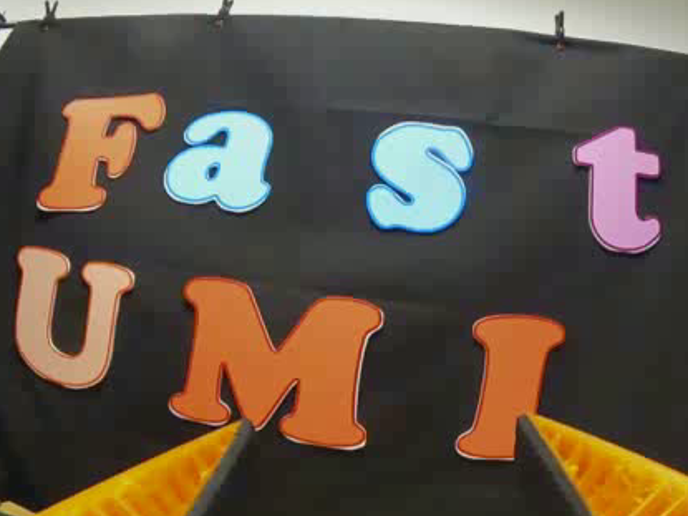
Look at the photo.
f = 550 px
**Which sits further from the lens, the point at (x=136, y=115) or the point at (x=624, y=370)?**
Farther: the point at (x=136, y=115)

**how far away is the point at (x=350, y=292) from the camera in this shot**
The camera is 35.6 inches from the point at (x=350, y=292).

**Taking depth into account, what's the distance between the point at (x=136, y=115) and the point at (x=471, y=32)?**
29.0 inches

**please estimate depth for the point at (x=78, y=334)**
Somewhere near 36.3 inches.

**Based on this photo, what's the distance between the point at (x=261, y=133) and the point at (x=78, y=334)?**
About 22.1 inches, straight-line.

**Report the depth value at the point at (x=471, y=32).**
The point at (x=471, y=32) sits about 40.0 inches away.

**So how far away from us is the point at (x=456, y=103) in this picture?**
Approximately 38.5 inches.

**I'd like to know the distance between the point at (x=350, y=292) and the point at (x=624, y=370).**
Approximately 19.9 inches.

